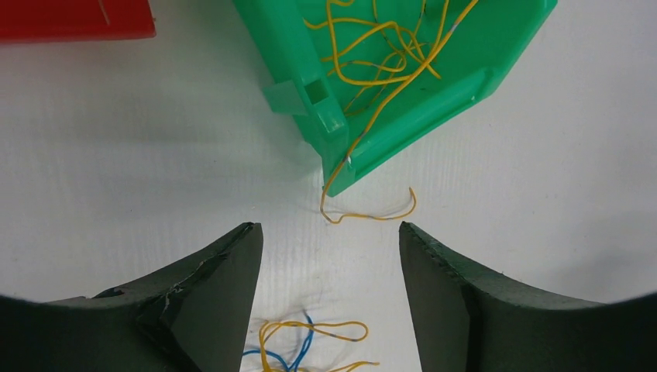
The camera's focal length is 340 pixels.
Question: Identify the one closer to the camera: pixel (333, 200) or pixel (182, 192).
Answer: pixel (182, 192)

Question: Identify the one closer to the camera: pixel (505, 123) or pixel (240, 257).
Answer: pixel (240, 257)

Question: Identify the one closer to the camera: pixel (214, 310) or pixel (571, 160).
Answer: pixel (214, 310)

